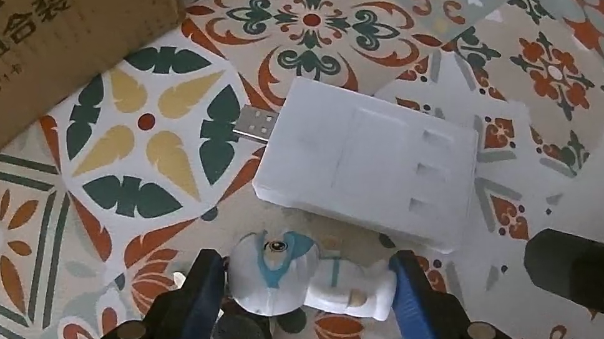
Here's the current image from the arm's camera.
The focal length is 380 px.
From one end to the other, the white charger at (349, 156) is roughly 94 mm.
